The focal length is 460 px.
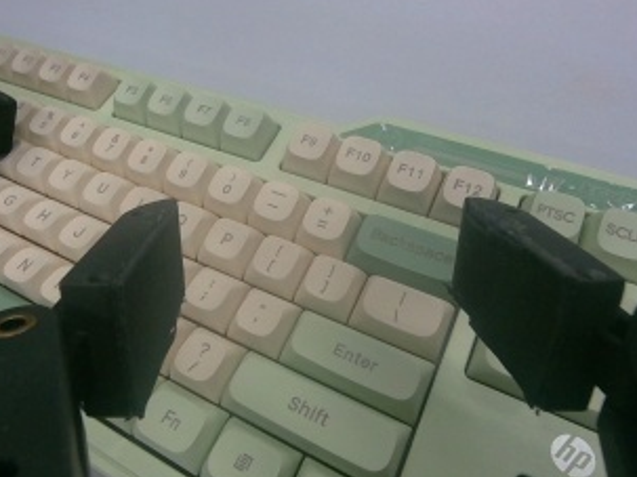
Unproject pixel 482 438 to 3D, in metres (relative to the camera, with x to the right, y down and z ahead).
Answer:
(0.042, 0.052, 0.121)

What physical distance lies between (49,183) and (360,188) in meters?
0.12

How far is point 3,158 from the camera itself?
181 mm

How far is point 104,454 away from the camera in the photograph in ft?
0.41

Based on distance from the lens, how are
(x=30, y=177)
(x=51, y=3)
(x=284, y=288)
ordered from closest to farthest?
(x=284, y=288) < (x=30, y=177) < (x=51, y=3)

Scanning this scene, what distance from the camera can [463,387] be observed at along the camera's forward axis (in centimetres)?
12.8

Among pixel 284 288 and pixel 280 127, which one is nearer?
pixel 284 288

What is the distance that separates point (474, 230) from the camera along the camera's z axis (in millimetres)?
95

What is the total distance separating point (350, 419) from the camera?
12.0 centimetres

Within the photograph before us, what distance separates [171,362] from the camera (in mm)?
133

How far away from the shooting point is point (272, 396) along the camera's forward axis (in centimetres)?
12.4

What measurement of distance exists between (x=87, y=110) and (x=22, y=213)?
0.06 metres

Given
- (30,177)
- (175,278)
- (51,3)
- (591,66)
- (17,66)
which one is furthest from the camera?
(51,3)

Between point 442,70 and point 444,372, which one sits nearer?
point 444,372

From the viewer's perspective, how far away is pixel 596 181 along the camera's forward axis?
15.6 centimetres

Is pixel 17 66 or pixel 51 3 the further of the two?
pixel 51 3

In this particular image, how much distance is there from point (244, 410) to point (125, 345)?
0.207 ft

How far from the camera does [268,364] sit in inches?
5.09

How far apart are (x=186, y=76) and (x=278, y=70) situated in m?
0.05

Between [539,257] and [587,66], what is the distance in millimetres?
208

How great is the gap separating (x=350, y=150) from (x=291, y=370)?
7.7 cm

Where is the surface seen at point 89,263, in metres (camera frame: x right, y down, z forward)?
(-0.037, 0.004, 0.071)

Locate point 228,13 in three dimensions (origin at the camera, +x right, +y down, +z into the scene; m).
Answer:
(-0.058, -0.145, 0.288)
